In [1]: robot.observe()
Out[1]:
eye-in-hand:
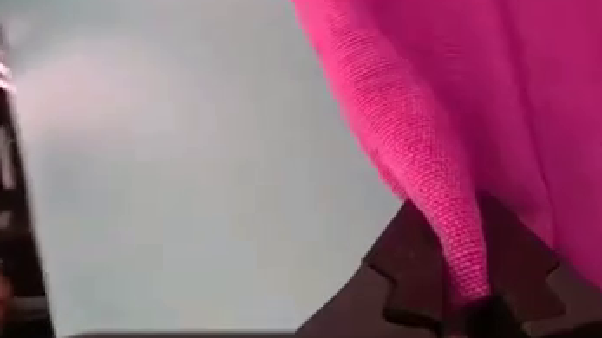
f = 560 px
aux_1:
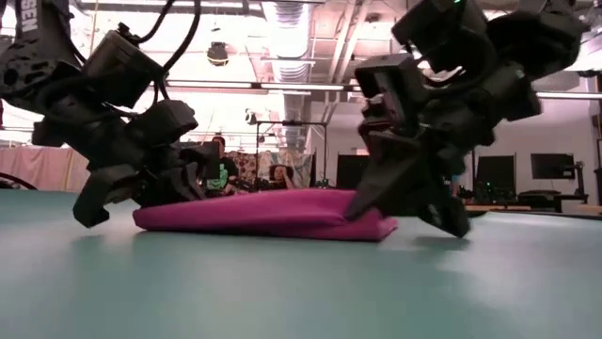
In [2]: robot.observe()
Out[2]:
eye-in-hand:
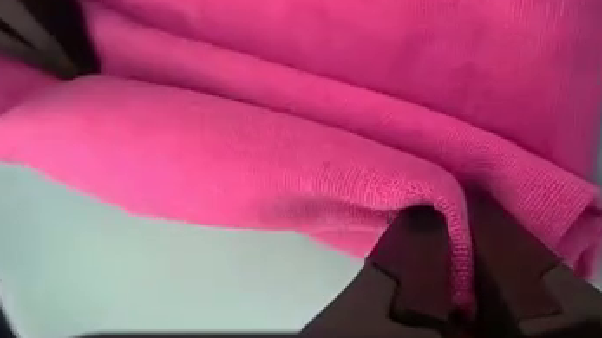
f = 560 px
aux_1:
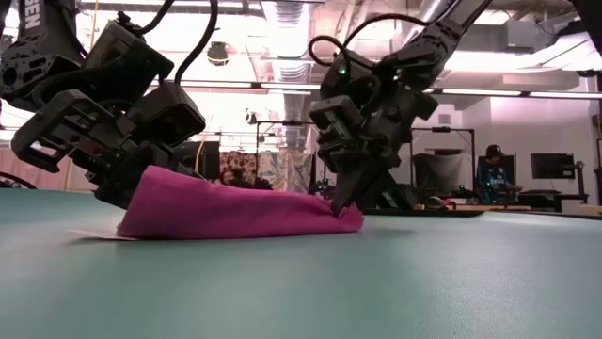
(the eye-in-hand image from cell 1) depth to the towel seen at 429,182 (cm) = 9.1
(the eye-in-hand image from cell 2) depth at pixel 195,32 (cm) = 18.1
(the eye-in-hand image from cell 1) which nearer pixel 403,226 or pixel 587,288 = pixel 587,288
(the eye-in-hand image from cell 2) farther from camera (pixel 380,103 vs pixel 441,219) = pixel 380,103
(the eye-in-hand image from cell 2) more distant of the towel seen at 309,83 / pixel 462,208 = towel seen at 309,83
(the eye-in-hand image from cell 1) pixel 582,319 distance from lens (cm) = 5.8
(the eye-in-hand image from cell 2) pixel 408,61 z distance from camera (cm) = 13.8
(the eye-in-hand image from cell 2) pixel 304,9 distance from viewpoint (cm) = 15.5
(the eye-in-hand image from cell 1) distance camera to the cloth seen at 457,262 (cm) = 7.9
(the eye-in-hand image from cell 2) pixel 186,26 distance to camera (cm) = 18.4
